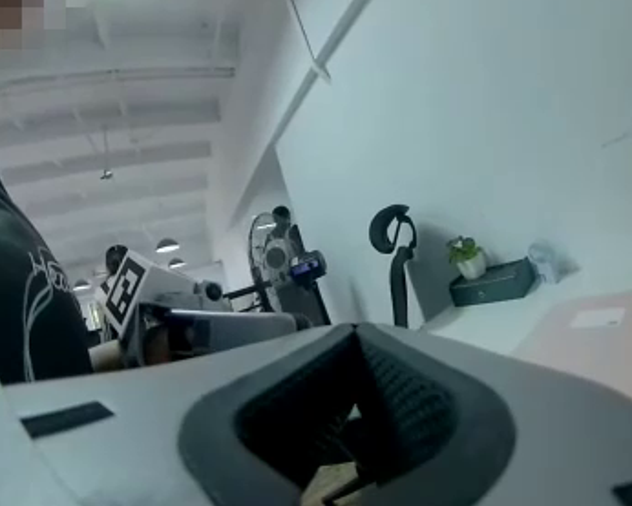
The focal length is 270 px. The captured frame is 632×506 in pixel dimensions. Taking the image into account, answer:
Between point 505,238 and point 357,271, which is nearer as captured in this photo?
point 505,238

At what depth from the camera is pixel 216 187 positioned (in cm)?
461.3

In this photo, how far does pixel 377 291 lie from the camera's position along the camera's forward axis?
149.4 centimetres

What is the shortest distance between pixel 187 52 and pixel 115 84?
3.025 ft

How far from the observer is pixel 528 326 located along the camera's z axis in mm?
507

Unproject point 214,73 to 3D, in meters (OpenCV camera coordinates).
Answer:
(-1.204, -1.898, 2.593)

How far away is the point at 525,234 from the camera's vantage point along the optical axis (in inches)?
27.68

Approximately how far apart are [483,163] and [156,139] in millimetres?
4381

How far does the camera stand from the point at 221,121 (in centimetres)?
349.9

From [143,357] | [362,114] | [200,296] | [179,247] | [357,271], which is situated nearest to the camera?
[143,357]

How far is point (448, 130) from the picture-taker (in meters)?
0.816

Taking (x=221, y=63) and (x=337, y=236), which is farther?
(x=221, y=63)

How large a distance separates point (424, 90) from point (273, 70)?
4.756 feet

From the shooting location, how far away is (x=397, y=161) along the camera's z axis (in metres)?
1.082

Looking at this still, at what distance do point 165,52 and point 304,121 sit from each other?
1865 mm

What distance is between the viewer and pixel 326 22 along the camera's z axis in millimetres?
1117

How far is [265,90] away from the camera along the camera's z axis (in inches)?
78.65

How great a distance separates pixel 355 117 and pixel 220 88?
274.3 centimetres

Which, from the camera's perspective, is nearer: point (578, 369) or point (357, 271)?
point (578, 369)

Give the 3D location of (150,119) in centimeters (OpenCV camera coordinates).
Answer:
(-220.5, -158.2, 309.0)

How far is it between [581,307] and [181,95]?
408.7 cm

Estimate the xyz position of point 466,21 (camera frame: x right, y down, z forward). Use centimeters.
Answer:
(47.3, -72.9, 59.1)

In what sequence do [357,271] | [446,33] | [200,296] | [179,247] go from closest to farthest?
[200,296] < [446,33] < [357,271] < [179,247]
